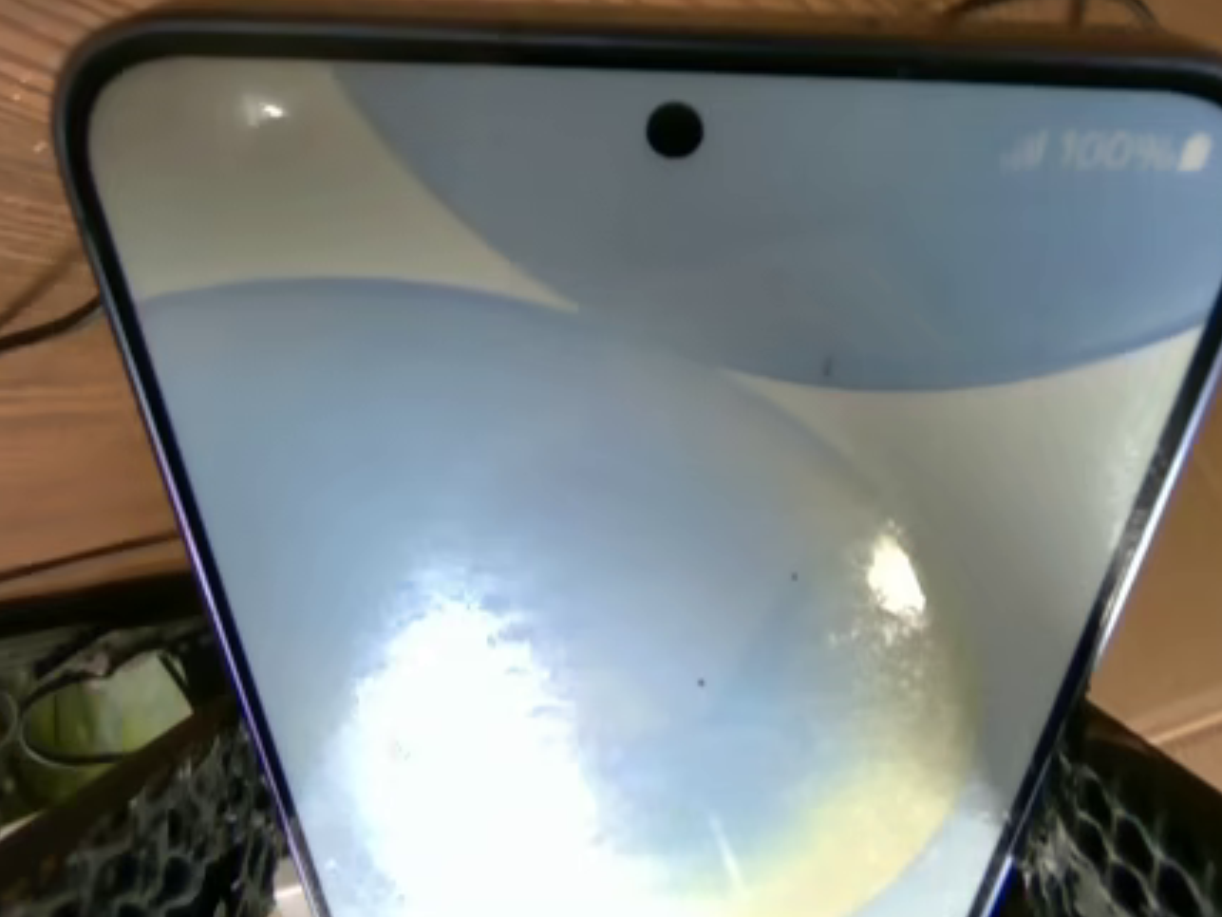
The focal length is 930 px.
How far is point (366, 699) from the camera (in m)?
0.083
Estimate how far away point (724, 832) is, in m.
0.092
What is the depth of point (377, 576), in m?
0.076
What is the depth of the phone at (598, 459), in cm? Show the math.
Physical size ≈ 7.7 cm
Endpoints: (160, 459), (1180, 459)
Apparent size = 1180 − 160 = 1020 px
Depth = focal length × physical size / apparent size = 930 × 7.7 / 1020 = 7.0 cm
